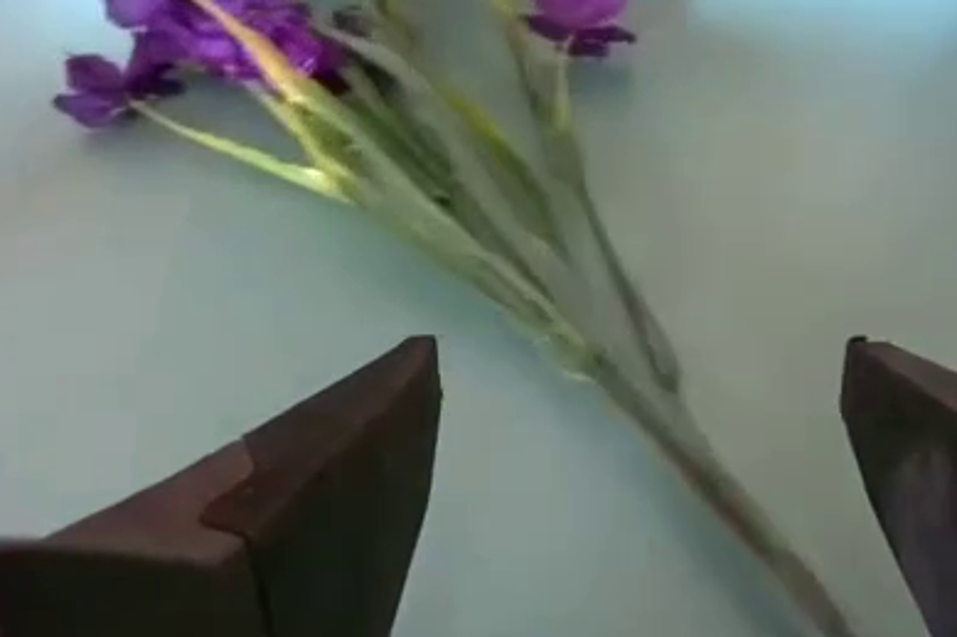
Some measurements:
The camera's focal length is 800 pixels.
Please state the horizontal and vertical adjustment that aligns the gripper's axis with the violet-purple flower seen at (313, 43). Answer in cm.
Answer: left: 8.2 cm, up: 3.1 cm
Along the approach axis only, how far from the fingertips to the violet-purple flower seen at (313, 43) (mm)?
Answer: 123 mm
